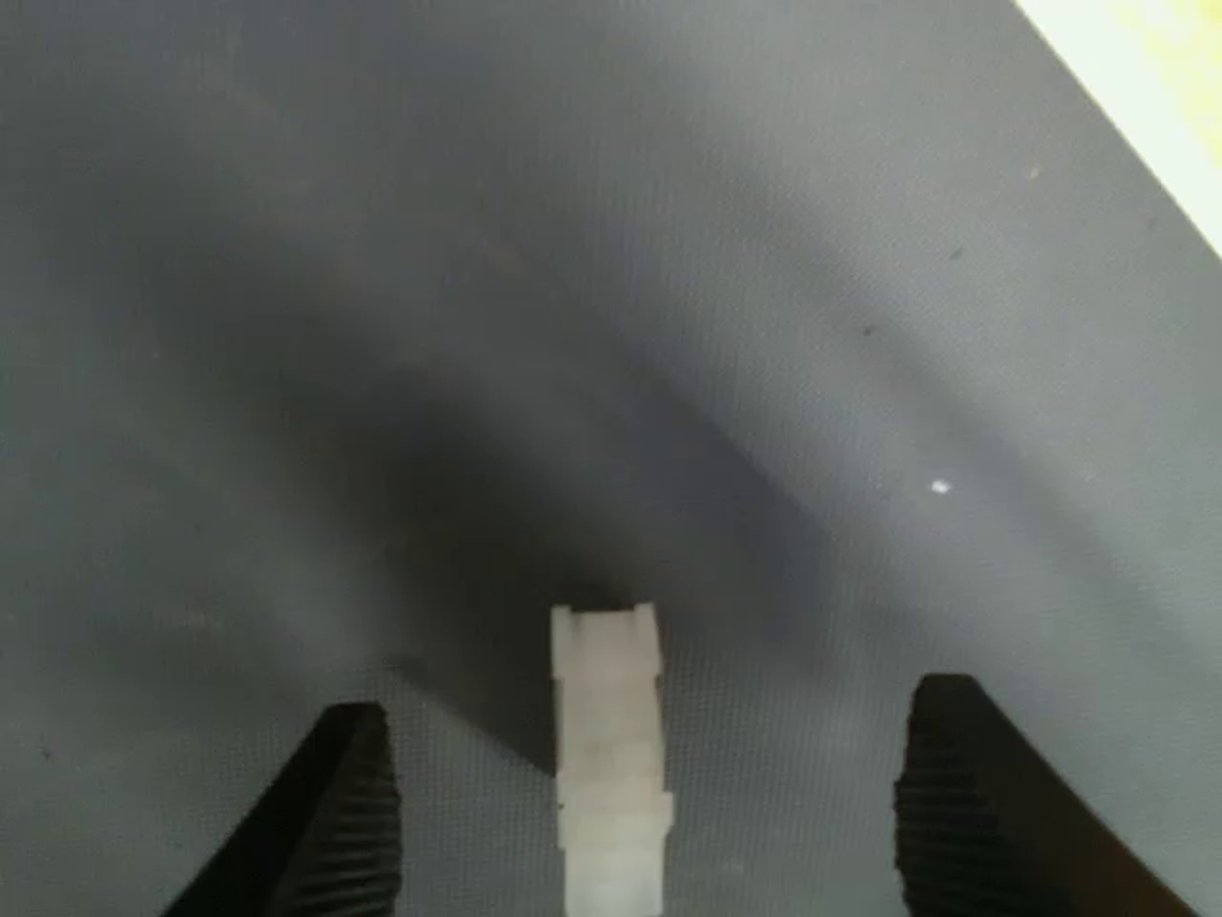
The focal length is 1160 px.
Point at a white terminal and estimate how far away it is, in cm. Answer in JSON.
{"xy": [615, 757], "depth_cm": 11.2}
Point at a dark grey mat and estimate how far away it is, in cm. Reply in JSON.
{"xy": [571, 287], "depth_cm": 11.4}
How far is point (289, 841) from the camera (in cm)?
9.4
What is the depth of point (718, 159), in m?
0.109
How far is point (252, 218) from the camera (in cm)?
11.2
